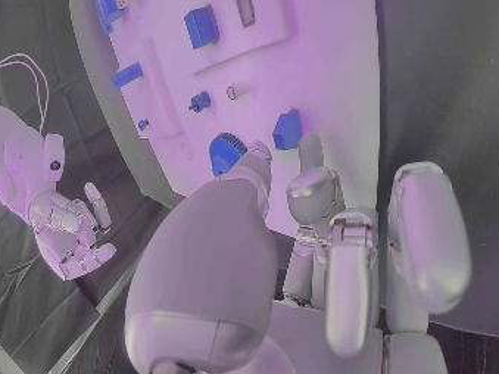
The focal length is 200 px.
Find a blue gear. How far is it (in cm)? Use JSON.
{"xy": [225, 150], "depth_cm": 19.1}
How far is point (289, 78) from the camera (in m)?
0.131
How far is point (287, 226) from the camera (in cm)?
23.7
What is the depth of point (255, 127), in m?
0.175
